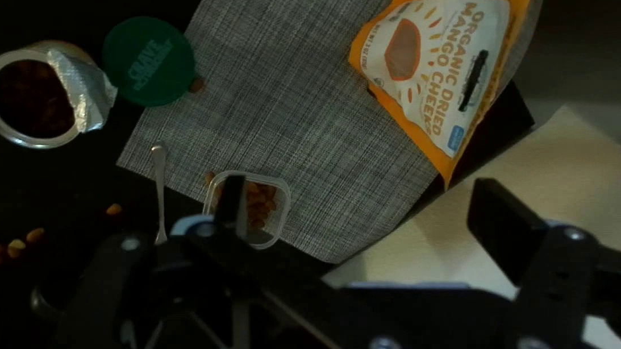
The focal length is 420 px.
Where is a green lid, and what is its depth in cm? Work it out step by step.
Position in the image: (148, 61)
Endpoints: (122, 22), (175, 99)
Span in the image = √((175 - 122)² + (99 - 22)²) = 93 px
Real span ≈ 8.7 cm
Distance = focal length · real span / span in the image = 420 · 8.7 / 93 = 39.3 cm
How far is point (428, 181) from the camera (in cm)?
51.3
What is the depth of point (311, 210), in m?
0.507
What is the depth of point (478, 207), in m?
0.153
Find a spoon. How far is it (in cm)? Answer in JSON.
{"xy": [158, 150], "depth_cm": 44.7}
